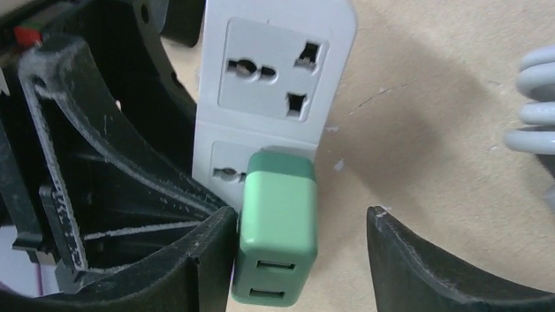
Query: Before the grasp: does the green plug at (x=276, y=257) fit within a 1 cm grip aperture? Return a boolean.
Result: False
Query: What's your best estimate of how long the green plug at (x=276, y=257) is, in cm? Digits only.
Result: 5.5
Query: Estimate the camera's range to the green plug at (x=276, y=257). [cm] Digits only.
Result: 12.3
